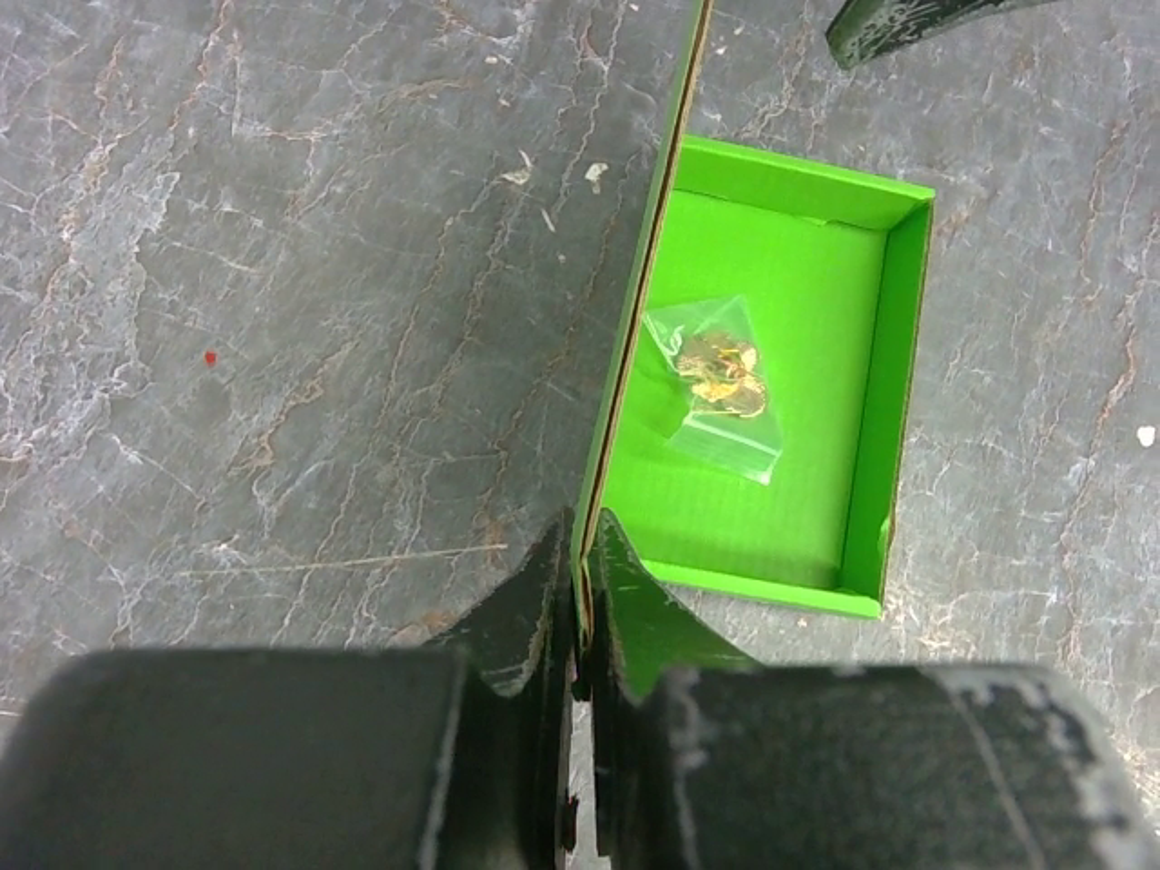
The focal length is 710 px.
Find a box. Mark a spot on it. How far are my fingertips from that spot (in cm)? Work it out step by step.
Where the fingertips would meet: at (579, 530), depth ≈ 14.9 cm
Box: at (820, 243), depth ≈ 23.2 cm
Ahead = object depth − fingertip depth = 23.2 − 14.9 = 8.3 cm
Right of the fingertips ≈ 7.7 cm
Down from the fingertips ≈ -8.3 cm
Distance = √(ahead² + right² + down²) = √(8.3² + 7.7² + (-8.3)²) = 14.0 cm
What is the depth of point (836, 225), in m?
0.233
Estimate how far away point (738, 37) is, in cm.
24.3
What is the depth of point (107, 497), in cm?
20.0
